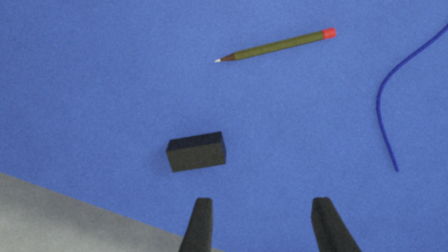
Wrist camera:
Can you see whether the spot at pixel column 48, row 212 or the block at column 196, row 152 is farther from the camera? It's the spot at pixel column 48, row 212.
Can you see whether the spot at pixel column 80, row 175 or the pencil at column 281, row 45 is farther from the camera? It's the spot at pixel column 80, row 175.
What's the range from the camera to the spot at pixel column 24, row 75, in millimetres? Approximately 405 mm.
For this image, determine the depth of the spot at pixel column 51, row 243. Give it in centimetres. Depth: 66.4 cm.
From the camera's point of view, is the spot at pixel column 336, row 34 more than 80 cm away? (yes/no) No
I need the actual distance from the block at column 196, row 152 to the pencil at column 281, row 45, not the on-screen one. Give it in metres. Roughly 0.146 m in a straight line.
